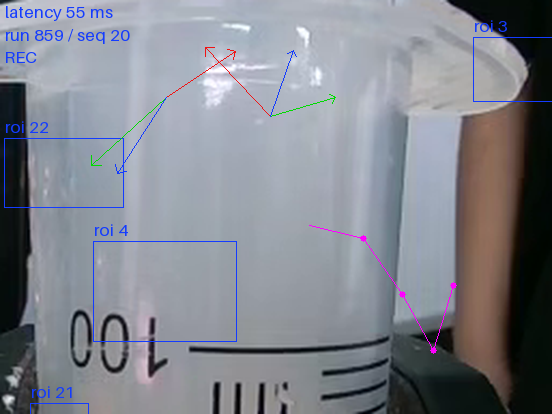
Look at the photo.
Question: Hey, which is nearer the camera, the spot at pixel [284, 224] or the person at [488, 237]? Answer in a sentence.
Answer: The nearer to the camera, of the spot at pixel [284, 224] and the person at [488, 237], is the spot at pixel [284, 224].

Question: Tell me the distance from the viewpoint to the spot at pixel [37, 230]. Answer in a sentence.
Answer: The image puts the spot at pixel [37, 230] at a depth of 3.1 in.

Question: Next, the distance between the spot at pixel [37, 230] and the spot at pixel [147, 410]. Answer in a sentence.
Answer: The straight-line distance between the spot at pixel [37, 230] and the spot at pixel [147, 410] is 0.8 in.

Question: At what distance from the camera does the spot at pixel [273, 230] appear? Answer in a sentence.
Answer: The camera depth at the spot at pixel [273, 230] is 2.8 in.

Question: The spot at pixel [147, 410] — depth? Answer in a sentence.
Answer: The camera is separated from the spot at pixel [147, 410] by 2.8 in.

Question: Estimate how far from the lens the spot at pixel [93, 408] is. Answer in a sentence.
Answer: The spot at pixel [93, 408] has a depth from the camera of 2.8 in.

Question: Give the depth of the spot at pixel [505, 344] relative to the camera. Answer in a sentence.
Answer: The camera sees the spot at pixel [505, 344] at a depth of 29.5 in.

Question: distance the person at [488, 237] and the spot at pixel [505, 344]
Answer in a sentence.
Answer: The actual distance between the person at [488, 237] and the spot at pixel [505, 344] is close to 3.6 in.

